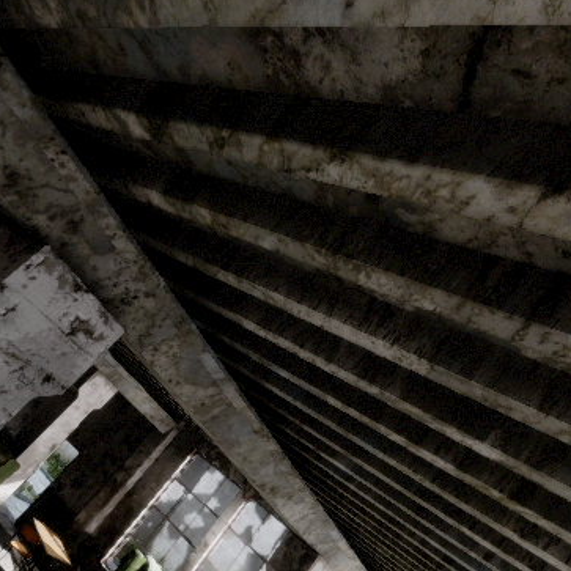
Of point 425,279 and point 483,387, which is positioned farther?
point 483,387

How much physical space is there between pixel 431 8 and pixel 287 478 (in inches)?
210

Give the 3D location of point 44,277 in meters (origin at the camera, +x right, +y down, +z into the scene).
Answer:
(-1.34, -0.04, 2.77)

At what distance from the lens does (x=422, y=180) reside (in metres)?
1.41

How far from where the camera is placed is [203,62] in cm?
193

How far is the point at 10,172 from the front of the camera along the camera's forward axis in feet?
8.37

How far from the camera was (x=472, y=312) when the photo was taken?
67.3 inches

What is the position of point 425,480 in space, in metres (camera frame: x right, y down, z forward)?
(0.93, 1.30, 3.39)

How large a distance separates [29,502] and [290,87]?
1781cm

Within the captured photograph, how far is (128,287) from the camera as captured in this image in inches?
129

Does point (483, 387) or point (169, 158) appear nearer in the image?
point (483, 387)

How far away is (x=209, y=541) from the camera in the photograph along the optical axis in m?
10.9

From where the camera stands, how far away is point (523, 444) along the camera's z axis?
231 cm

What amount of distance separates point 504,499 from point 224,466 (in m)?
10.1

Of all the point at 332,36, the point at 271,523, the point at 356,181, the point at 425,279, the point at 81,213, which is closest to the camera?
the point at 332,36

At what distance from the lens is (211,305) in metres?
3.66

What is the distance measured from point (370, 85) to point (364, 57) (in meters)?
0.09

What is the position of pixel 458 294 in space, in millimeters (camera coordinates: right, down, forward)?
(575, 31, 1696)

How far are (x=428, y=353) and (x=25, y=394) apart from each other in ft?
7.48

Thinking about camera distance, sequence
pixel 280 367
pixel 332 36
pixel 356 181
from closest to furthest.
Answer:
pixel 332 36 < pixel 356 181 < pixel 280 367

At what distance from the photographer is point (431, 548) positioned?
16.3ft

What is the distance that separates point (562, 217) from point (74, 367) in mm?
2807

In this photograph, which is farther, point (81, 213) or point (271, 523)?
point (271, 523)
